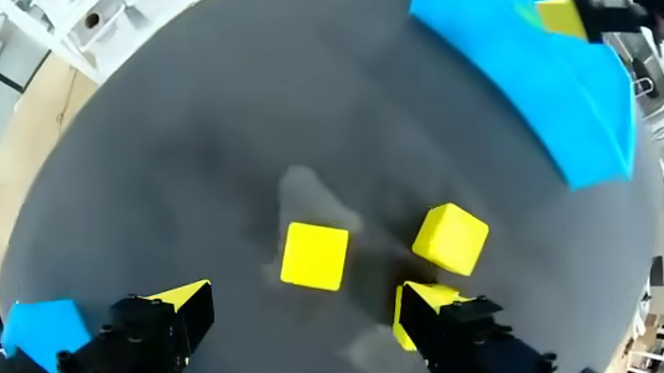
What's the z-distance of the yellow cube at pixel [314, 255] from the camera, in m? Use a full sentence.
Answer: The z-distance from the camera to the yellow cube at pixel [314, 255] is 0.127 meters.
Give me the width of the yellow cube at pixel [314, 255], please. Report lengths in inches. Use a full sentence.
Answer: A grasp on the yellow cube at pixel [314, 255] requires a jaw opening of about 1.2 inches.
